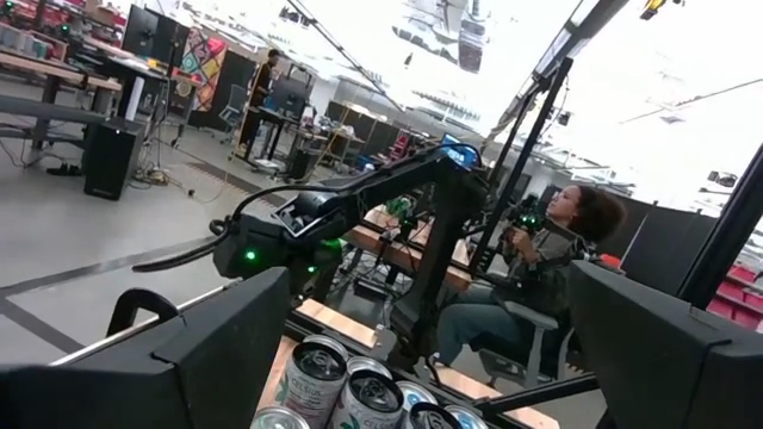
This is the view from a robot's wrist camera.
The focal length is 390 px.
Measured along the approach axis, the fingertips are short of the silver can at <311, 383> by 17.2 cm.
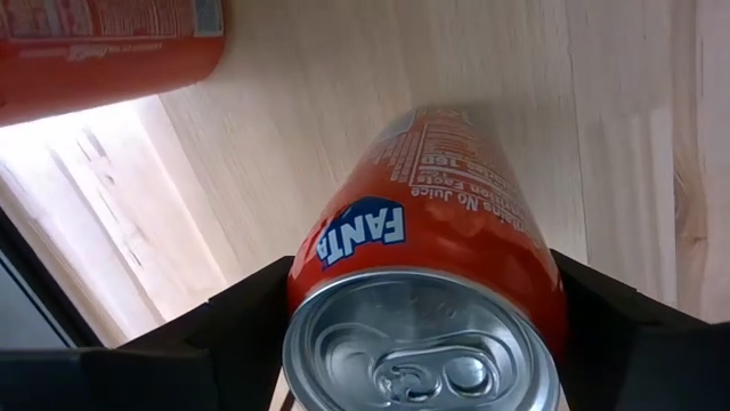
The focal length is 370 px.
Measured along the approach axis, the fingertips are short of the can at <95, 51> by 1.8 cm.
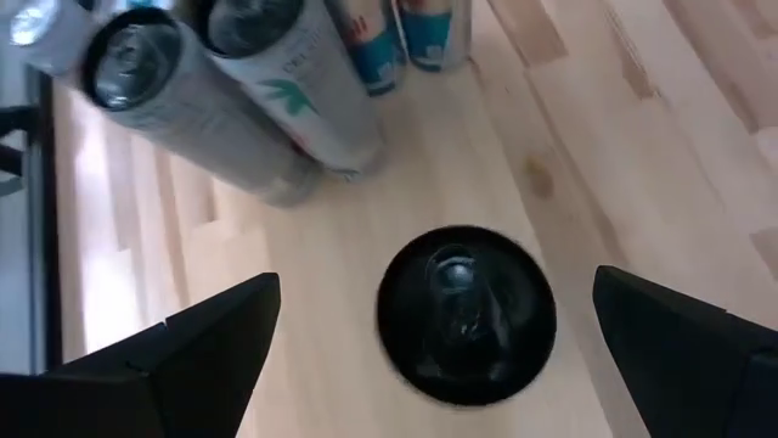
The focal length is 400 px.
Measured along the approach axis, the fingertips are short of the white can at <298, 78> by 9.7 cm.
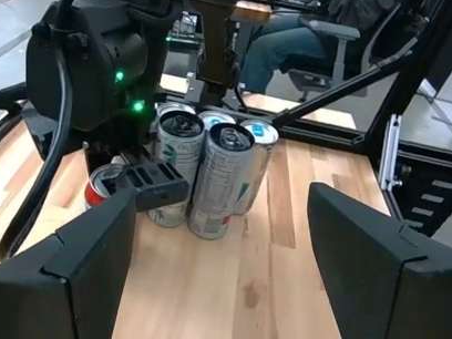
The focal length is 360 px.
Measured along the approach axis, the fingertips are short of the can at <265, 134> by 35.4 cm.
